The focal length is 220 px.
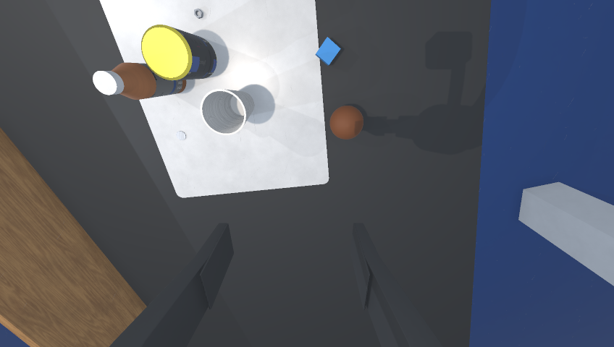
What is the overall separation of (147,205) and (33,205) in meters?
0.23

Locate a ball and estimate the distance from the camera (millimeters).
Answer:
[346, 122], 419 millimeters

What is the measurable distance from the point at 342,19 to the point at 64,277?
2.773ft

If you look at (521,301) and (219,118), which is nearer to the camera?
(219,118)

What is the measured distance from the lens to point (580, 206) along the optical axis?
104.9 cm

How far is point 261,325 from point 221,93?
75.8 centimetres

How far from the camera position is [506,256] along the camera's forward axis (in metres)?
1.45

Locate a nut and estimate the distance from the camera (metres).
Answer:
(200, 13), 0.398 metres

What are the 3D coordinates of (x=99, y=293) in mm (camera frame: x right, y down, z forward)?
(-557, 322, 603)

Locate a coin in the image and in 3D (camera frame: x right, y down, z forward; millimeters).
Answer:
[181,135], at (-275, -83, 493)

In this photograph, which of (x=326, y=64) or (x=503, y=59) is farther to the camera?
(x=503, y=59)

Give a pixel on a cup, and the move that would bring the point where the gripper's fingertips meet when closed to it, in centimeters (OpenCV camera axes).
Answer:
[226, 110], offset (-15.0, -15.9, 31.9)

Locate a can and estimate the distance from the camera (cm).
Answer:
(177, 53), 33.3 cm

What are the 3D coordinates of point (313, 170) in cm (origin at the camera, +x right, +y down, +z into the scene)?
(1.4, -0.6, 53.0)

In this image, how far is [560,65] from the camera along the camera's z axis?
996 millimetres

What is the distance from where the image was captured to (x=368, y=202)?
22.27 inches

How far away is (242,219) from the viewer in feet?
1.93

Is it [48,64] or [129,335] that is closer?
[129,335]

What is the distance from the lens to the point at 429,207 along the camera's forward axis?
0.57m

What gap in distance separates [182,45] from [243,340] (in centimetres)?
91.3

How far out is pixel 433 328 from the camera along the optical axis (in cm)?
77.1

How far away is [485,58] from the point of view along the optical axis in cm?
43.4

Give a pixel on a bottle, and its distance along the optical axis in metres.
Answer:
(135,82), 0.327 metres
